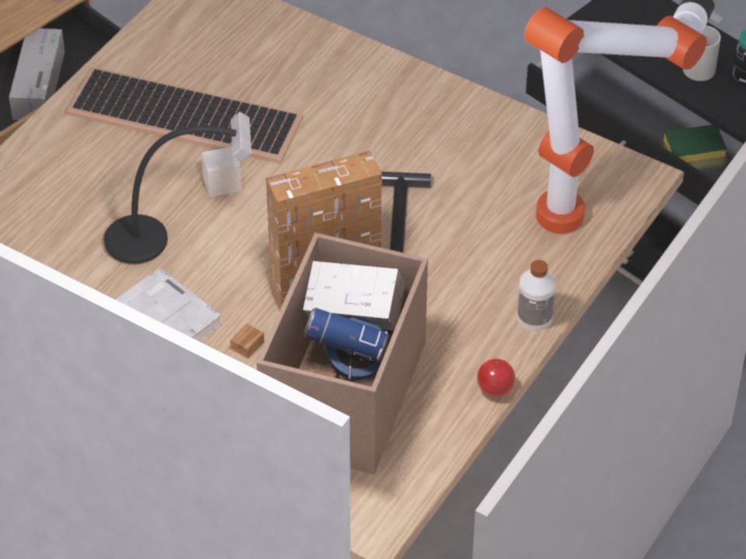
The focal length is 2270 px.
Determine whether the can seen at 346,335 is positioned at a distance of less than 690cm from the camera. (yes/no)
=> Yes
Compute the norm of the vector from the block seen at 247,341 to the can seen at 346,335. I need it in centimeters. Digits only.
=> 28
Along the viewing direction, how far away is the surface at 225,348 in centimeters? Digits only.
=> 396
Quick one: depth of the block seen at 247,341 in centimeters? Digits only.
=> 393
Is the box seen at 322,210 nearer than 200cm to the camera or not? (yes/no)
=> No
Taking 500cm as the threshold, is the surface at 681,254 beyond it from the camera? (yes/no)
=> No
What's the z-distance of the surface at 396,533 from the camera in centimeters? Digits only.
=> 370
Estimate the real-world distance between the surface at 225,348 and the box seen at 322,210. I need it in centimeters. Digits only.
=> 31
